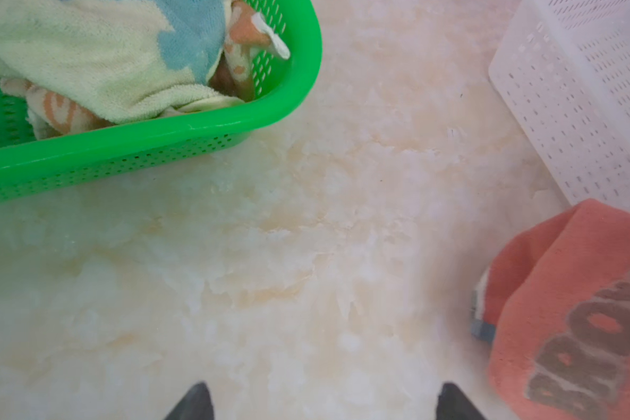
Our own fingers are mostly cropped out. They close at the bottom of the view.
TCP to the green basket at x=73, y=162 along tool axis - 10.3cm
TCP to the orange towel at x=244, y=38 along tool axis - 18.8cm
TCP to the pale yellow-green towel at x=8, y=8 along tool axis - 12.8cm
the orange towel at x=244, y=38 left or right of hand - left
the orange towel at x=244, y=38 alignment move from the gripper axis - left 4.7cm, then up 7.2cm
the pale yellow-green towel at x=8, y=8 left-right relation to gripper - left
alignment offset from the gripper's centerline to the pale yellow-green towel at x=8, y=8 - left 14.5cm, then up 8.8cm
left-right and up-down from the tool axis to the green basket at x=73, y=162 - left 11.9cm, then up 2.5cm
